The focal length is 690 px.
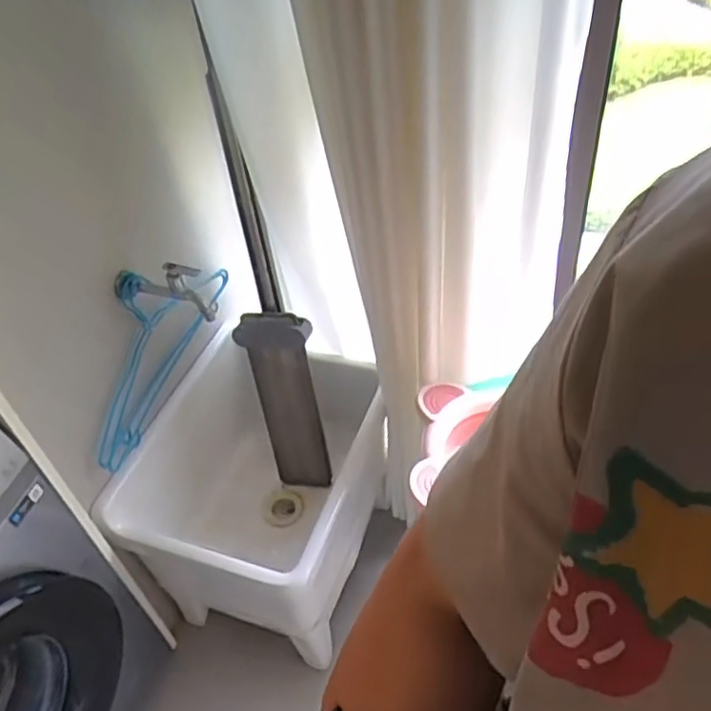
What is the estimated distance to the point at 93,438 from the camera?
1.155m

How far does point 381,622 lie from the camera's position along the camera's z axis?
1.203 feet

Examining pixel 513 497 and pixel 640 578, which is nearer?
pixel 640 578

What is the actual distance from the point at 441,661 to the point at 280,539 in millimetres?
1056

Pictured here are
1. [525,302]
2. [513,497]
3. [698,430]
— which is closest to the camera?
[698,430]

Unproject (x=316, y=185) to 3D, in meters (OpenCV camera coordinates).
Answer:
(-0.064, -0.284, 1.144)

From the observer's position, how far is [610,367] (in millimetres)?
198

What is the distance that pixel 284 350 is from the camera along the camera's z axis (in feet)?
4.217

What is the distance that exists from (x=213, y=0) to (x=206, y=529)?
2.921ft

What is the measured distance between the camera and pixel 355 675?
1.204 feet

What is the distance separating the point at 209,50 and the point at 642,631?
107.6 centimetres

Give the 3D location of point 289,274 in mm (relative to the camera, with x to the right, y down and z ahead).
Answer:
(-129, -159, 1339)

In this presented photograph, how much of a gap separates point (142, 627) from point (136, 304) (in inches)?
25.88

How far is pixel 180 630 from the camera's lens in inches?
55.63

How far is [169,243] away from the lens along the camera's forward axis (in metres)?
1.591

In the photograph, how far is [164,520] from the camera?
4.024ft

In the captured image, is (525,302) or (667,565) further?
(525,302)

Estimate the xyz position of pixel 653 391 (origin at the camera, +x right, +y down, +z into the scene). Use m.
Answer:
(0.083, 0.010, 0.191)

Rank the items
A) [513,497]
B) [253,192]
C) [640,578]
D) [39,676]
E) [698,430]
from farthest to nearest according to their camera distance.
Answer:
[253,192], [39,676], [513,497], [640,578], [698,430]

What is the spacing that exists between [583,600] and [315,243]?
110.6cm

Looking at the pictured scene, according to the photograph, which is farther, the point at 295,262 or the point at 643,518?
the point at 295,262

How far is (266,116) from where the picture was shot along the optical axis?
1.102m

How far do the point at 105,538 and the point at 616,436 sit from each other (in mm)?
1146
